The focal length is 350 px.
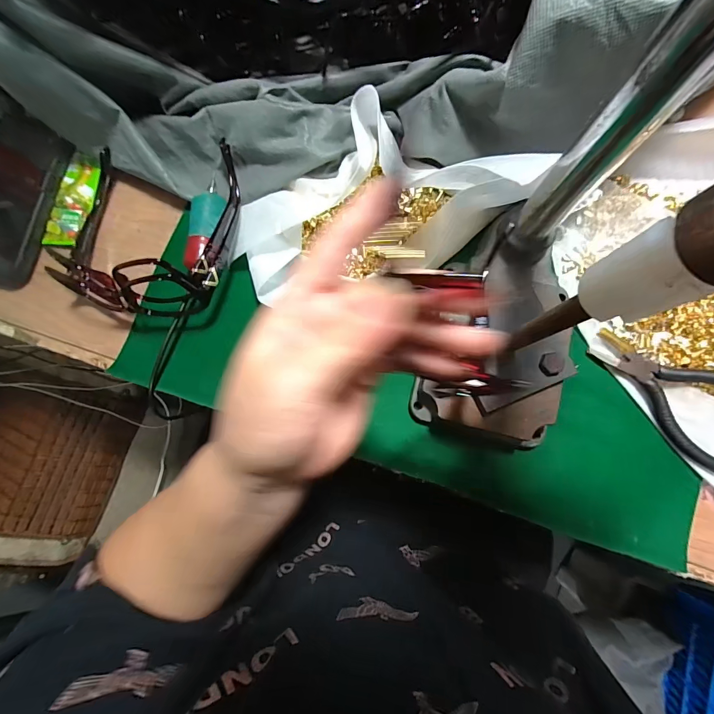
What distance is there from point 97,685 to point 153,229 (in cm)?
34.9

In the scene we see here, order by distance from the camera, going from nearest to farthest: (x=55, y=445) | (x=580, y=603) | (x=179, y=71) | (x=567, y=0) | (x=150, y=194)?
(x=567, y=0) → (x=179, y=71) → (x=150, y=194) → (x=55, y=445) → (x=580, y=603)

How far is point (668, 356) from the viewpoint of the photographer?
1.002 ft

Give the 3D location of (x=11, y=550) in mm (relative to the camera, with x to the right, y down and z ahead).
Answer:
(-652, 366, 661)

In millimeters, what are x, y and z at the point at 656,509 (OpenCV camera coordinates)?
(250, 127, 293)

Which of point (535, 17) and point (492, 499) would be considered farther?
point (492, 499)

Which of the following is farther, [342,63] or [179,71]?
[342,63]

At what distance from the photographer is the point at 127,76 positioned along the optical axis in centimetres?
29.1

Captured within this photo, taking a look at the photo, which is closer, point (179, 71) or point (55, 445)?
point (179, 71)

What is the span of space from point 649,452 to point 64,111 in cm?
58.7

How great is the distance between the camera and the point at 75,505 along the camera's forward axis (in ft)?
2.322

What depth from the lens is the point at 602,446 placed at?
30.4 cm

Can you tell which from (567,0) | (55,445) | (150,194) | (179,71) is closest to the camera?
(567,0)

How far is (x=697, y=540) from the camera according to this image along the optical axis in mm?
292

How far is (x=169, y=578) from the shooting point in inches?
7.90

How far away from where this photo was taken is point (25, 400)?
2.302 feet

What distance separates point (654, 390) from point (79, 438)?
0.934 metres

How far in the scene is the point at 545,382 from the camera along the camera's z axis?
27.3cm

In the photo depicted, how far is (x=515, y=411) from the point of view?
0.281 m

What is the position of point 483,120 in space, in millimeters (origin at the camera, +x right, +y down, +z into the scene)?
(98, -182, 271)

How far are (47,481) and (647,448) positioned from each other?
0.948 m

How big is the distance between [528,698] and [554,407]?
7.31 inches

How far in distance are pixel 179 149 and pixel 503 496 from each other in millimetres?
430
